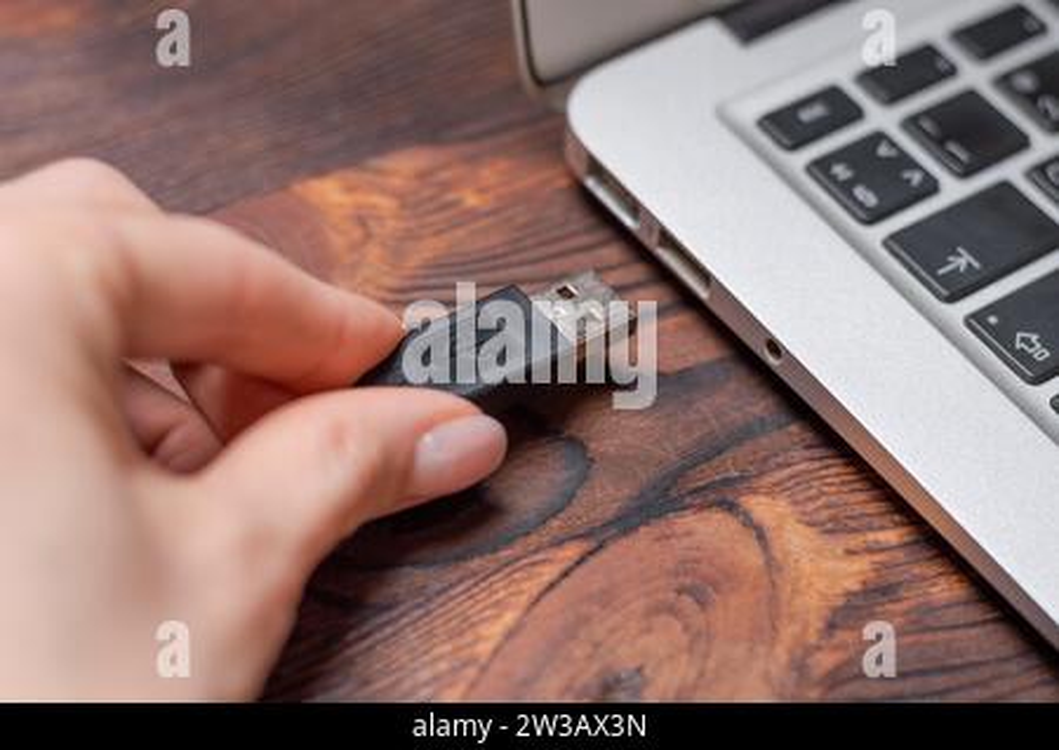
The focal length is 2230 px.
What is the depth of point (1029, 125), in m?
0.344
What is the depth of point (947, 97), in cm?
34.6
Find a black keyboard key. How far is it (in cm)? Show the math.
Position in the image: (874, 177)
Edge pixels: (810, 170), (935, 186)
Size in pixels = √((935 - 810)² + (186 - 170)²) = 126 px
Actual size ≈ 1.9 cm
Distance from the camera = focal length · actual size / size in pixels = 2230 · 1.9 / 126 = 33.6 cm
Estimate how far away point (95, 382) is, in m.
0.273
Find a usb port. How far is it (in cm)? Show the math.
Position in the image: (683, 264)
Edge pixels: (660, 226), (709, 295)
Size in pixels = √((709 - 660)² + (295 - 226)²) = 85 px
Actual size ≈ 1.3 cm
Distance from the camera = focal length · actual size / size in pixels = 2230 · 1.3 / 85 = 34.1 cm
